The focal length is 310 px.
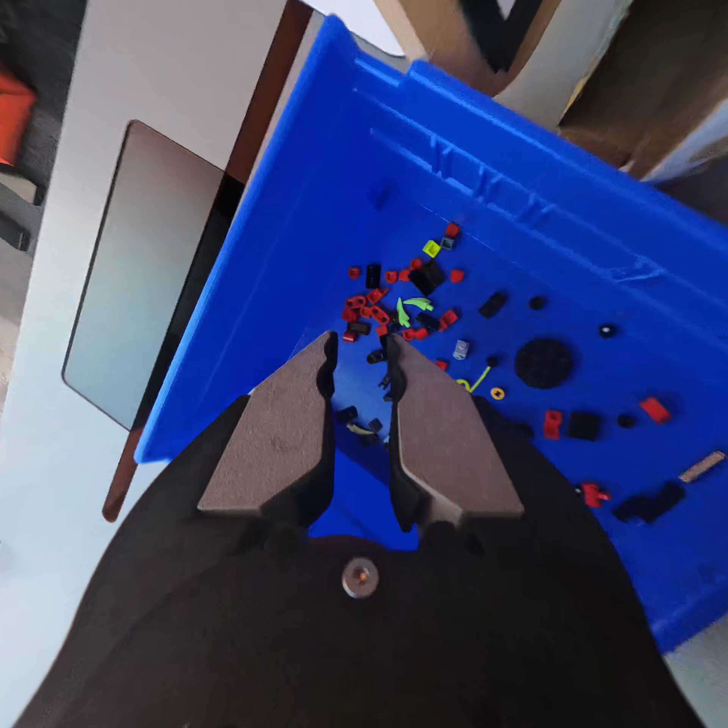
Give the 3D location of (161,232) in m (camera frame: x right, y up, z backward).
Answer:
(-0.166, 0.108, -0.250)

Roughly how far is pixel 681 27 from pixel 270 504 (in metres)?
0.281

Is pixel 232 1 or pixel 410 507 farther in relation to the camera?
pixel 232 1

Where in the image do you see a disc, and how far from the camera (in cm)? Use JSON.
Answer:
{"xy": [543, 363], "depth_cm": 19.3}

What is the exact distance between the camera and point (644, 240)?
106mm

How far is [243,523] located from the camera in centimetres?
6.2

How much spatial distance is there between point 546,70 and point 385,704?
265 mm

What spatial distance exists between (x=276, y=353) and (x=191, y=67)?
215mm

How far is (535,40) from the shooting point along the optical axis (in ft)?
0.414

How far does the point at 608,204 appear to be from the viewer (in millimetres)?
100

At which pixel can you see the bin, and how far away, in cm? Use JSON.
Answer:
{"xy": [394, 165], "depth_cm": 17.0}

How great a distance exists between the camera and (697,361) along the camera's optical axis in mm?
161

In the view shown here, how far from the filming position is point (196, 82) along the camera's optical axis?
22.1 cm

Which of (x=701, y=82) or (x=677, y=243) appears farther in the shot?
(x=701, y=82)

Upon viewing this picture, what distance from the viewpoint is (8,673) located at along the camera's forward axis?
0.470 meters

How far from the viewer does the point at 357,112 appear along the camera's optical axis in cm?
13.8

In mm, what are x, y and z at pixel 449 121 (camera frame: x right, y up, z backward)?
(31, 88, -111)

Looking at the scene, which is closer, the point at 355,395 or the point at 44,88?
the point at 355,395

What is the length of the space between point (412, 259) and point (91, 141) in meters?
0.283
